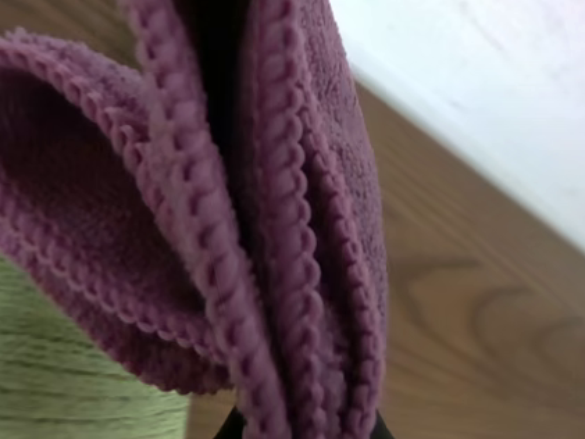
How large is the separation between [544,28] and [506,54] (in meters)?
0.026

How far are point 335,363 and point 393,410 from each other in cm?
24.8

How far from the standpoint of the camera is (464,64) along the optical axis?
0.913 feet

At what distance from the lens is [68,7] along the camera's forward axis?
182 millimetres

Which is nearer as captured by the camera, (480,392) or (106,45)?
(106,45)

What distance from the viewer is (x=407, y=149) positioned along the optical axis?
0.305m

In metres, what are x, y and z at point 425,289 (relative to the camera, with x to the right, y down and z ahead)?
(0.092, 0.048, 0.312)

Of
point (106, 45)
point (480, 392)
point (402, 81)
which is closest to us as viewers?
point (106, 45)

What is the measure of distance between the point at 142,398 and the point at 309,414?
0.129 meters

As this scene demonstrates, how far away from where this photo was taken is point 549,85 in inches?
11.05

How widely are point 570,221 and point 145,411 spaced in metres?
0.425

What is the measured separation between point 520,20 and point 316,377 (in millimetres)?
251

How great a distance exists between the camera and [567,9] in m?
0.228

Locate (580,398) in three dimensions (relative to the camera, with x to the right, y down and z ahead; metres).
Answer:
(0.292, 0.181, 0.451)

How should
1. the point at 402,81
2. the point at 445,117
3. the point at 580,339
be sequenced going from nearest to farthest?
the point at 402,81, the point at 445,117, the point at 580,339

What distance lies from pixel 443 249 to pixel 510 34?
148mm

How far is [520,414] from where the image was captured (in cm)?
38.2

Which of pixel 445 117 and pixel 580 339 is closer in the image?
pixel 445 117

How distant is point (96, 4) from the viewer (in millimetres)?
188

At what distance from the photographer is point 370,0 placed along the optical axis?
0.824 ft

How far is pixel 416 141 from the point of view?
1.019ft

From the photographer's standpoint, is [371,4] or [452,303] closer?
[371,4]

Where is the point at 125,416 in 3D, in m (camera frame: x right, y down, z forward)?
(-0.062, 0.073, 0.170)
